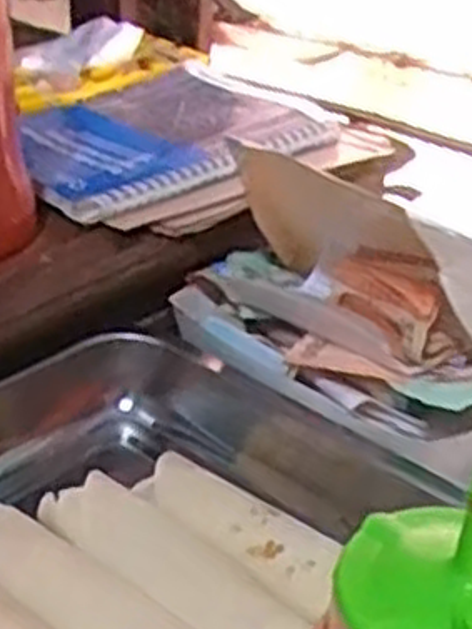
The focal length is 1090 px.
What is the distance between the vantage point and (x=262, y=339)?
1.981 ft

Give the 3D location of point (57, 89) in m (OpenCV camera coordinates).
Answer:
(-0.124, -0.157, 0.757)

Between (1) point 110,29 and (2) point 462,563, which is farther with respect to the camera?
(1) point 110,29

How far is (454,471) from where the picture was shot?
51.3cm

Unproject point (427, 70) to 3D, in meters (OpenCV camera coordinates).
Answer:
(0.144, -0.184, 0.849)

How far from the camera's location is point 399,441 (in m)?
0.525

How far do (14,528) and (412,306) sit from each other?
0.216m

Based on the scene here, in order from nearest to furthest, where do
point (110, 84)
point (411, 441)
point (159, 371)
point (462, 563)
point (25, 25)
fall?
point (462, 563)
point (411, 441)
point (159, 371)
point (110, 84)
point (25, 25)

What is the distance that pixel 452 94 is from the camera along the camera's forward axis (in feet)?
2.772

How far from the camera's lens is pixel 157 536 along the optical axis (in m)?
0.472

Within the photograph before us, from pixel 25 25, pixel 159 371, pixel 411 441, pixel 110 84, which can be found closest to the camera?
pixel 411 441

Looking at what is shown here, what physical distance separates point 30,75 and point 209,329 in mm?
276

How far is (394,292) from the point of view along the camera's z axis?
0.543 meters

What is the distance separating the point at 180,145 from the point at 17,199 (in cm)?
13.0

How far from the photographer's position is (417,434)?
53.1 centimetres

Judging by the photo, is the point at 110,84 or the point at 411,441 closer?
the point at 411,441

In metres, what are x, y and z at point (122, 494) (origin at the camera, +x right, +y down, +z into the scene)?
(-0.052, 0.083, 0.495)

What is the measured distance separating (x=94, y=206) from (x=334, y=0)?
356mm

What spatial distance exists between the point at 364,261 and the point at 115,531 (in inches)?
7.61

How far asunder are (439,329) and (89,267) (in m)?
0.183

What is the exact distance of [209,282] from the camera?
2.076ft

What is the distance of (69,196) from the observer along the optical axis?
606 millimetres

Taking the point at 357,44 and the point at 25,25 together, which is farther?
the point at 25,25
